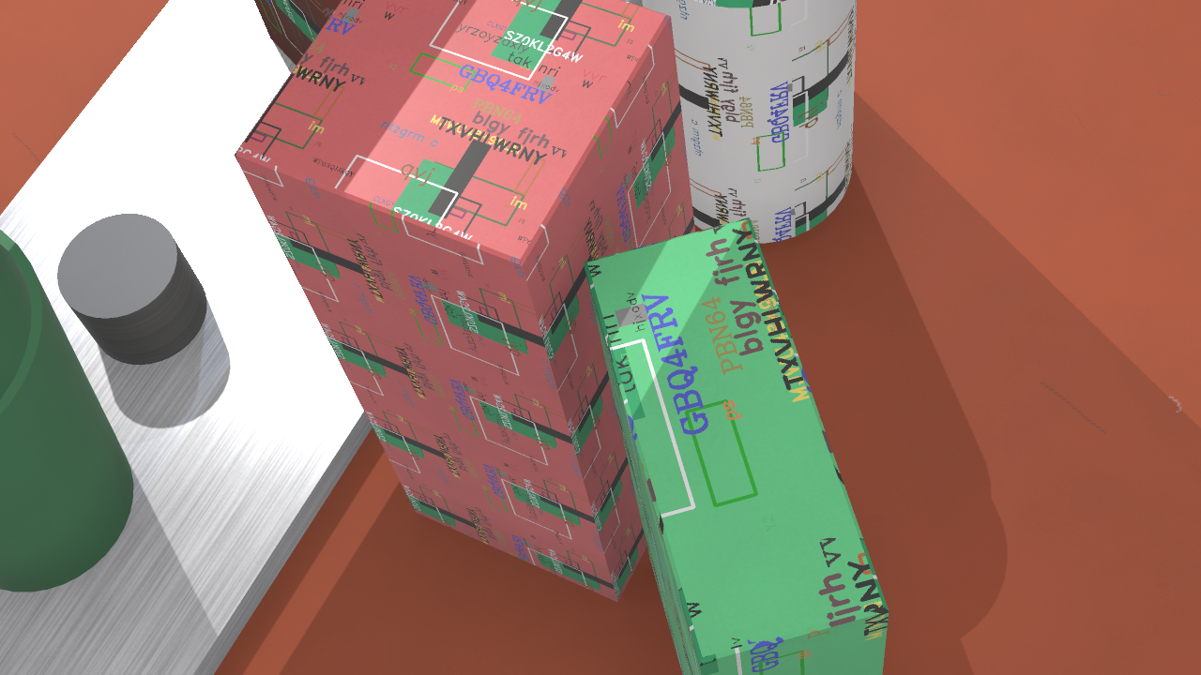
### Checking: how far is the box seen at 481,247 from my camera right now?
36.0 cm.

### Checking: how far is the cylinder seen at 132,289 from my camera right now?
55.2 cm.

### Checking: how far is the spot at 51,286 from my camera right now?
59.4 cm.

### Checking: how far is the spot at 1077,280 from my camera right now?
56.6 cm.

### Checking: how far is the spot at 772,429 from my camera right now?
35.6 cm.

